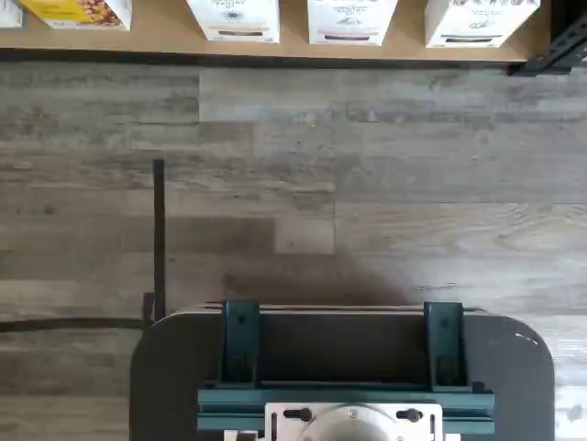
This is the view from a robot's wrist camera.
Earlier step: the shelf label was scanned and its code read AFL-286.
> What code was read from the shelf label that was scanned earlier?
The code read from the shelf label was AFL-286.
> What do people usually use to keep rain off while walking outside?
An umbrella
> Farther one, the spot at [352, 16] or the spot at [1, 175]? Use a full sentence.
Out of the spot at [352, 16] and the spot at [1, 175], the one further from the camera is the spot at [1, 175].
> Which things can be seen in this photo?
There are several cartons on a tan shelf, a wood-look floor, black strips on the floor, and a dark base with green and white hardware.
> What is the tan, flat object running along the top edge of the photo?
It is a shelf board.
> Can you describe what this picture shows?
It is a view looking down over a wood-look floor, with cartons lined up on a shelf at the top and a dark base carrying green rails and a white plate at the bottom.
